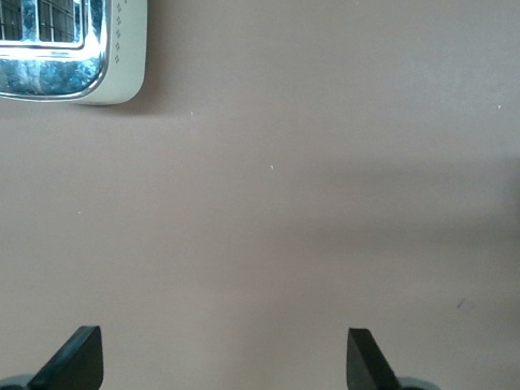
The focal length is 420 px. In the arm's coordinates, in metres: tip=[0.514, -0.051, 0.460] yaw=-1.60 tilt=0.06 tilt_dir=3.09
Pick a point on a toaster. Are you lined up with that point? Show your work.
Toaster: pixel (52, 3)
Spot straight below the gripper: (244, 191)
Error right in the picture ≈ -0.191 m
Error up in the picture ≈ 0.222 m
Picture right, in the arm's axes = (cos(yaw), sin(yaw)) = (cos(-1.60), sin(-1.60)) = (-0.029, -1.000)
Picture up, in the arm's axes = (-sin(yaw), cos(yaw)) = (1.000, -0.029)
Move = error right × picture right + error up × picture up = -0.191 × (-0.029, -1.000) + 0.222 × (1.000, -0.029) = (0.228, 0.185) m
Target = tip + move = (0.514, -0.051) + (0.228, 0.185) = (0.742, 0.134) m
Distance to move = √(0.228² + 0.185²) = 0.294 m
Lined up (within 0.02 m)? 0.294 ≥ 0.02, so no
